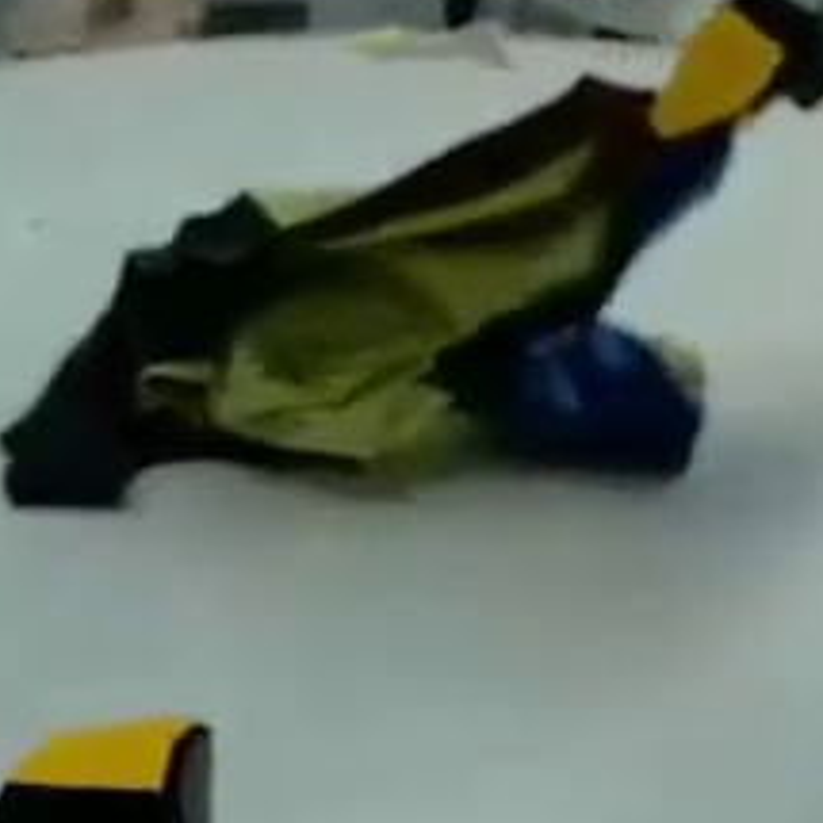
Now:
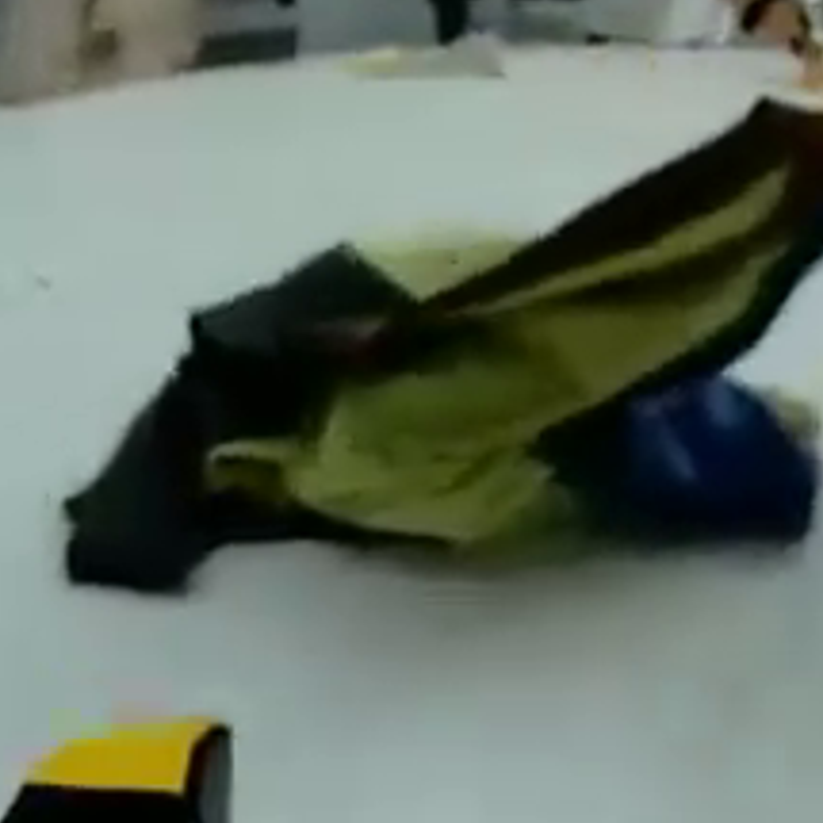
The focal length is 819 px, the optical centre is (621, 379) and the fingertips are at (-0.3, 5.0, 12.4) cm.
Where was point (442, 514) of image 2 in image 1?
[345, 434]
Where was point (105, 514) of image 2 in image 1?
[42, 441]
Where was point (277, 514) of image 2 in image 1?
[198, 434]
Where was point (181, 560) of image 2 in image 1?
[117, 477]
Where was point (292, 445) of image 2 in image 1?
[208, 368]
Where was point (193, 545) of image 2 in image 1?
[126, 463]
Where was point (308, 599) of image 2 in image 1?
[231, 516]
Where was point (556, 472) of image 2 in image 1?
[454, 400]
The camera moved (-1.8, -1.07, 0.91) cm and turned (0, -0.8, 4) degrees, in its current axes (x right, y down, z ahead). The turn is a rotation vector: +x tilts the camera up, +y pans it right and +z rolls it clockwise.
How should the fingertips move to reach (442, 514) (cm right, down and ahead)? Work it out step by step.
In image 1: (345, 434)
Lens distortion: too large to triangulate
Depth ≈ 27.1 cm
Right of the camera ≈ -6.1 cm
Down from the camera ≈ 4.6 cm
Offset = (right, down, depth) - fingertips = (-6.1, 4.6, 27.1) - (-0.3, 5.0, 12.4) = (-5.8, -0.4, 14.7) cm
Between the fingers? no
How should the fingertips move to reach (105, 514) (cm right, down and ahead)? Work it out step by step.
In image 1: (42, 441)
Lens distortion: too large to triangulate
Depth ≈ 24.7 cm
Right of the camera ≈ -18.4 cm
Down from the camera ≈ 4.8 cm
Offset = (right, down, depth) - fingertips = (-18.4, 4.8, 24.7) - (-0.3, 5.0, 12.4) = (-18.1, -0.2, 12.3) cm
Between the fingers? no
